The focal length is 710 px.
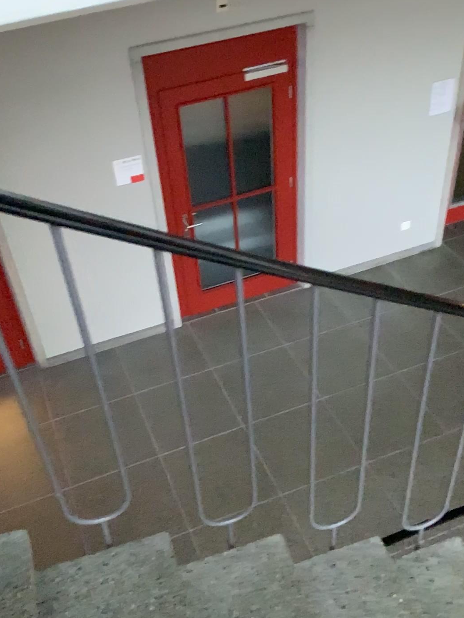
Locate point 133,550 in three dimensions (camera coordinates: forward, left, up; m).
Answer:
(1.64, 0.23, -0.57)

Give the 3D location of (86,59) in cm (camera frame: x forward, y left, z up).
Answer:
(468, 96, 164)

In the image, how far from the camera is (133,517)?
4831 mm

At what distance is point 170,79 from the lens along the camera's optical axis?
4.95 meters

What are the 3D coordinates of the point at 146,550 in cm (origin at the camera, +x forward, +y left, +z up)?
(165, 20, -57)

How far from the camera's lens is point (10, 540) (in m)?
1.47

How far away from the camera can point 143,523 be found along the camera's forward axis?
4.78m

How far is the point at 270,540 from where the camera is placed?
1.85 m

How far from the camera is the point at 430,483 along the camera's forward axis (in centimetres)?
483

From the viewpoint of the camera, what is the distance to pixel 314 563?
1829 millimetres

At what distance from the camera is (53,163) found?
498 cm

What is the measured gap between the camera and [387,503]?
461 centimetres
